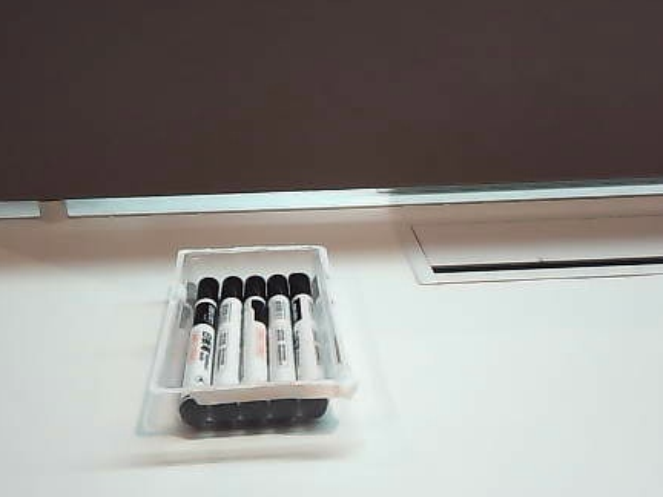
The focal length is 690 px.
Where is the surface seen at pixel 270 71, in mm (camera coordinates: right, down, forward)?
(-49, -143, 564)

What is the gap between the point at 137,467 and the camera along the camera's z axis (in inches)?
13.14

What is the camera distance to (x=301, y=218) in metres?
0.622

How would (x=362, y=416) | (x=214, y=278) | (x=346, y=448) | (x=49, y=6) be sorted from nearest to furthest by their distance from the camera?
(x=346, y=448)
(x=362, y=416)
(x=214, y=278)
(x=49, y=6)

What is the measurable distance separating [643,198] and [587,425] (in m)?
0.364

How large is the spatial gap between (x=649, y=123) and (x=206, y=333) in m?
0.435

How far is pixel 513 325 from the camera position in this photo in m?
0.456

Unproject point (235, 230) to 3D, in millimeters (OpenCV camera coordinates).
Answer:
(-83, -15, 596)

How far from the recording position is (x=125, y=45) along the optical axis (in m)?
0.543

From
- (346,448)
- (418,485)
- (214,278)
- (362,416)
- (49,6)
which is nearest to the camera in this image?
(418,485)

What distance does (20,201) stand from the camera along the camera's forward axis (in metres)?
0.614

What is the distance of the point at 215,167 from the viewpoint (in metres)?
0.604

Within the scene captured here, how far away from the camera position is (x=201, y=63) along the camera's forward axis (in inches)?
21.90

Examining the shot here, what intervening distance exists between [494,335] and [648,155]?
295mm

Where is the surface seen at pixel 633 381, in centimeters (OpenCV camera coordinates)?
(17.0, 7.5, 40.2)

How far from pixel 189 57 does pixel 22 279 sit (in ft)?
0.705

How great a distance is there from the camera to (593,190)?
66.5 centimetres

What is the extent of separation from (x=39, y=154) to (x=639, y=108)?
1.673 ft

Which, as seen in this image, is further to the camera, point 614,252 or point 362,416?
point 614,252

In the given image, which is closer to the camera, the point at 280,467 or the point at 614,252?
the point at 280,467

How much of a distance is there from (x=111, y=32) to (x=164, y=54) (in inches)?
1.68

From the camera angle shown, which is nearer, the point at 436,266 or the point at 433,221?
the point at 436,266

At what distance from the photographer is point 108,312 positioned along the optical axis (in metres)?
0.469
